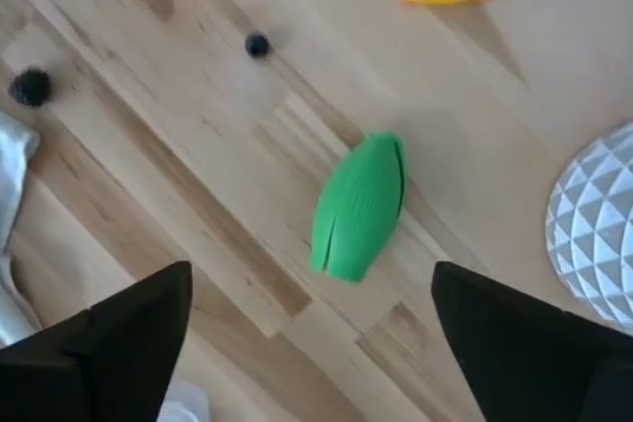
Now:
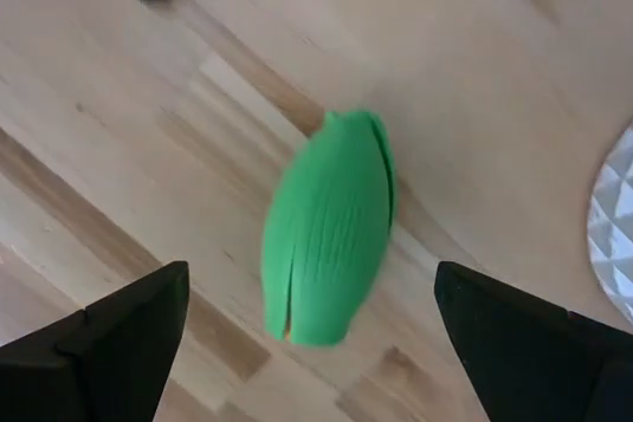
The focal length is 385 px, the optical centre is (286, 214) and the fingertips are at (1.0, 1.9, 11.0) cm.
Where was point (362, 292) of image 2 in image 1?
[378, 248]
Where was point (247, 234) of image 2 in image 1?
[303, 213]
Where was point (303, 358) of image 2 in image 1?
[334, 304]
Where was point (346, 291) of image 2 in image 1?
[366, 245]
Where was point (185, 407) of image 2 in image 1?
[248, 333]
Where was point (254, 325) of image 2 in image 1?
[302, 276]
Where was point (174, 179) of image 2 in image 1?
[259, 171]
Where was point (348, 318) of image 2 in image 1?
[367, 264]
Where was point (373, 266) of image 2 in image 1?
[384, 230]
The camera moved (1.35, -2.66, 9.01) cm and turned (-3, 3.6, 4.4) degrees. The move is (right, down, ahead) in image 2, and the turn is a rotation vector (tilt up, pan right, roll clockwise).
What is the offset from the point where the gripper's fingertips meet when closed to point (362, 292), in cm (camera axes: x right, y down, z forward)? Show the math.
Same point in image 1: (378, 248)
Lens distortion: small
Corrected for the turn = (378, 248) rotated by (3, -3.6, -4.4) degrees = (354, 221)
Shift in y = 221 − 292 = -71 px
Pixels from centre = 221 − 214 = 7 px
Depth = (focal length × move down − pixels from centre × move ahead) ÷ shift = (385 × (-2.66) − 7 × 9.01) ÷ (-71) = (-1024.1 − 63.07) ÷ (-71) = -1087.17 ÷ (-71) = 15.3 cm
Right of the camera = (x − centre x) × depth ÷ focal length = (362 − 286) × 15.3 ÷ 385 = 3.0 cm
Down from the camera = (y − centre y) × depth ÷ focal length = (292 − 214) × 15.3 ÷ 385 = 3.1 cm
Offset = (right, down, depth) − fingertips = (3.0, 3.1, 15.3) − (1.0, 1.9, 11.0) = (2.0, 1.2, 4.3) cm
If I closed now, would that point be between the fingertips? no
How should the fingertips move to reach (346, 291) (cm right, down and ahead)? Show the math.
Same point in image 1: (366, 245)
Lens distortion: small
Corrected for the turn = (366, 245) rotated by (3, -3.6, -4.4) degrees = (342, 219)
Shift in y = 219 − 291 = -72 px
Pixels from centre = 219 − 214 = 5 px
Depth = (focal length × move down − pixels from centre × move ahead) ÷ shift = (385 × (-2.66) − 5 × 9.01) ÷ (-72) = (-1024.1 − 45.05) ÷ (-72) = -1069.15 ÷ (-72) = 14.8 cm
Right of the camera = (x − centre x) × depth ÷ focal length = (346 − 286) × 14.8 ÷ 385 = 2.3 cm
Down from the camera = (y − centre y) × depth ÷ focal length = (291 − 214) × 14.8 ÷ 385 = 3.0 cm
Offset = (right, down, depth) − fingertips = (2.3, 3.0, 14.8) − (1.0, 1.9, 11.0) = (1.3, 1.1, 3.8) cm
If I closed now, would that point be between the fingertips? no
